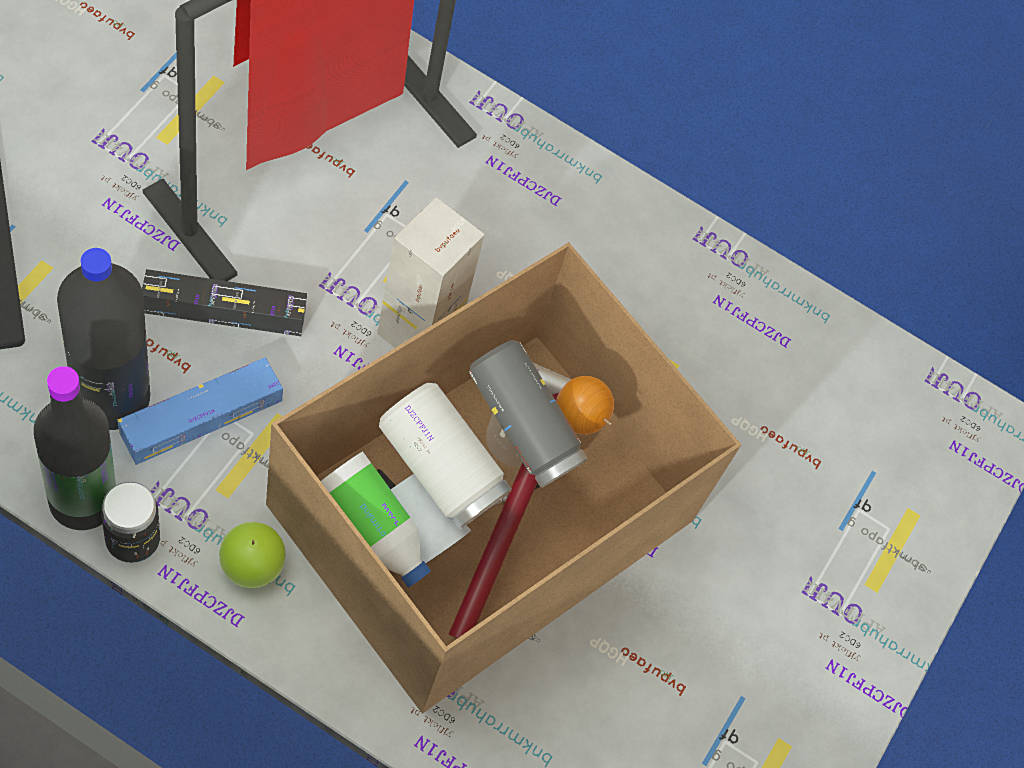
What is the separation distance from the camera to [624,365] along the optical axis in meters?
2.02

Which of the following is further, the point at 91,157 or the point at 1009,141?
the point at 1009,141

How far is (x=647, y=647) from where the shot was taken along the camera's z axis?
201.8 cm

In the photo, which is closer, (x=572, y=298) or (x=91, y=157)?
(x=572, y=298)

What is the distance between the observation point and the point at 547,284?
2.04 m

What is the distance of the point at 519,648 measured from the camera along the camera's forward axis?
199.4 centimetres

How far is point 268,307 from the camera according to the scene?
209.0 cm

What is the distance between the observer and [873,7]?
3.59 meters

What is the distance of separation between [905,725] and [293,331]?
4.456 feet

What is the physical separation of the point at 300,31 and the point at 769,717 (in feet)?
3.03

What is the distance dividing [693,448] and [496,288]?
286 mm

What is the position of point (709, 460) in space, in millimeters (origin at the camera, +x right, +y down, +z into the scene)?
(219, 85, 1972)

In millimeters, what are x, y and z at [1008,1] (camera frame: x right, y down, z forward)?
(1021, -787, 3650)

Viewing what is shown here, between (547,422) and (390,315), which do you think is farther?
(390,315)

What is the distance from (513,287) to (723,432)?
0.28m

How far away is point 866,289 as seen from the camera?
10.770 ft

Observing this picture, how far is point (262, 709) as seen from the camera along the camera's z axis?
2.77 m
